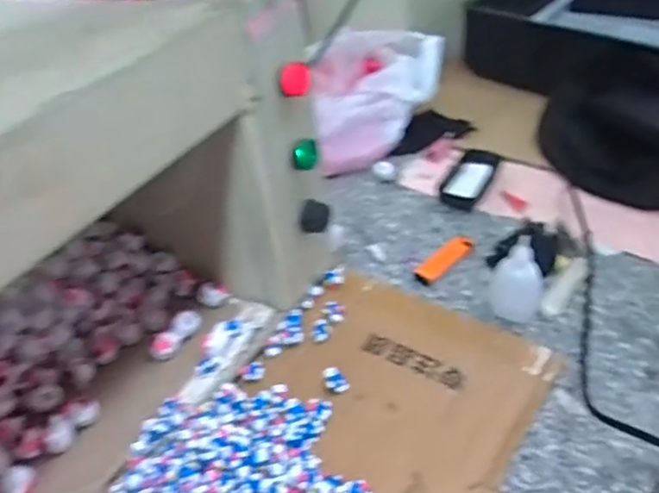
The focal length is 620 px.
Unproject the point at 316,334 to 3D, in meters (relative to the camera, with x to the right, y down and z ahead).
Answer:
(-0.012, 0.082, 0.580)

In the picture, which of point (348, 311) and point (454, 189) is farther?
point (454, 189)

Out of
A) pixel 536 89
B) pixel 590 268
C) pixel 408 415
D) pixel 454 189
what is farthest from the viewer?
pixel 536 89

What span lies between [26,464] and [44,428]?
28mm

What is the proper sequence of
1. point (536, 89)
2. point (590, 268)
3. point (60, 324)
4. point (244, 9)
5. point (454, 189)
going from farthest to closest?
1. point (536, 89)
2. point (454, 189)
3. point (590, 268)
4. point (60, 324)
5. point (244, 9)

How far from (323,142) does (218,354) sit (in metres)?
0.366

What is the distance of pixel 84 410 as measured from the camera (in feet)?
1.650

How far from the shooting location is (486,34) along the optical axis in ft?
3.126

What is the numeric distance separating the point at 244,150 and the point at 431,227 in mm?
300

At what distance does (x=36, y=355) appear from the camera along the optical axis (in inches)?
21.47

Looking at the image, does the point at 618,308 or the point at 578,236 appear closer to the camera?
the point at 618,308

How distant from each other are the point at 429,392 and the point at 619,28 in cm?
88.9

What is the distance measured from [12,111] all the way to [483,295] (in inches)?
17.85

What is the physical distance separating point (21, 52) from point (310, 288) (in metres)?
0.331

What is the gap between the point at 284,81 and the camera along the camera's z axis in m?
0.499

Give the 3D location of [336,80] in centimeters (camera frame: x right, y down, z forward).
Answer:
(1.0, -22.9, 86.2)

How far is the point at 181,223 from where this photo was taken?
1.882 ft

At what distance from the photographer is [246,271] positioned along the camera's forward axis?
0.573 meters

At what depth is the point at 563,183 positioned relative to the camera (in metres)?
0.747

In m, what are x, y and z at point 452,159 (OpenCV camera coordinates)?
(0.160, -0.113, 0.814)

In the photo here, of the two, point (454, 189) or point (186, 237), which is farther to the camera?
point (454, 189)

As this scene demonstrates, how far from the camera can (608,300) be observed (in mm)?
612

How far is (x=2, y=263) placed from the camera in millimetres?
327
